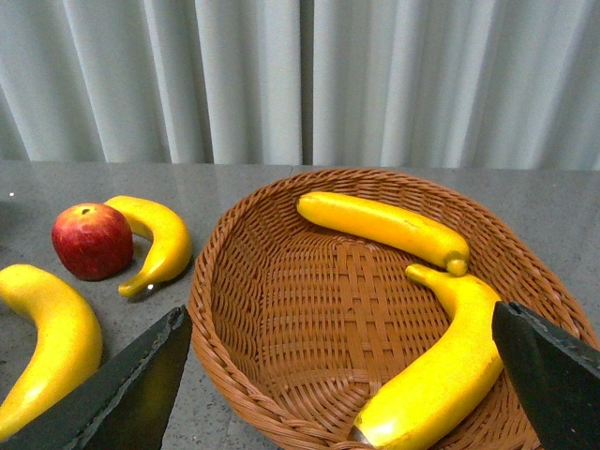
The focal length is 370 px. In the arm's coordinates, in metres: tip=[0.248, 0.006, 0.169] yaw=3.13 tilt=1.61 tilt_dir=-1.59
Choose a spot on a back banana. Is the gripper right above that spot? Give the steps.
Back banana: at (380, 225)
Where the gripper would land: below the image
Error right in the image ~ 0.069 m
Error up in the image ~ 0.253 m
Image right, in the arm's axes = (cos(yaw), sin(yaw)) = (cos(3.13), sin(3.13)) = (-1.000, 0.012)
Image up, in the arm's axes = (-sin(yaw), cos(yaw)) = (-0.012, -1.000)
Move = error right * image right + error up * image up = 0.069 * (-1.000, 0.012) + 0.253 * (-0.012, -1.000) = (-0.072, -0.252) m
Target = tip + move = (0.248, 0.006) + (-0.072, -0.252) = (0.176, -0.246) m
Length of the move = sqrt((-0.072)**2 + (-0.252)**2) = 0.262 m
Lined up (within 0.02 m)? 0.262 >= 0.02, so no
